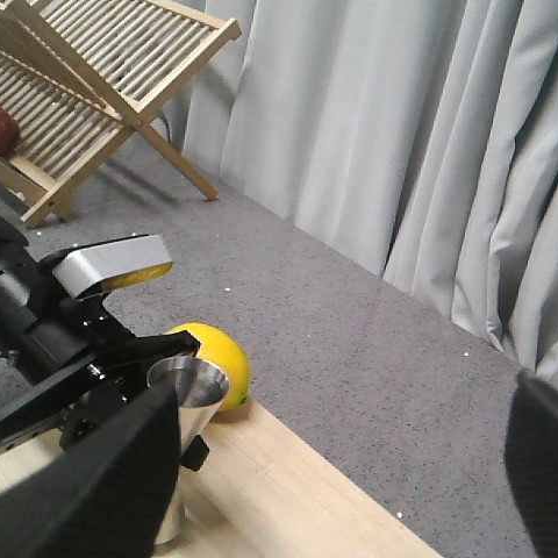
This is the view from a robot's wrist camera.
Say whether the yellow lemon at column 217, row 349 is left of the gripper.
yes
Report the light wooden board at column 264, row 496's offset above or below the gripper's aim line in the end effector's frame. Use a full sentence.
In gripper coordinates, the vertical correction needed to align with the light wooden board at column 264, row 496 is 23.8 cm down.
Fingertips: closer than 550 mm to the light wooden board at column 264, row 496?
yes
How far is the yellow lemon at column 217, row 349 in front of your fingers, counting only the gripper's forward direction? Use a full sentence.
Measured along the approach axis, the fingertips are short of the yellow lemon at column 217, row 349 by 31.6 cm.
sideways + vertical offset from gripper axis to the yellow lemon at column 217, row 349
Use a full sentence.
To center the yellow lemon at column 217, row 349 on the tool axis, the gripper moves 10.6 cm left and 15.6 cm down.
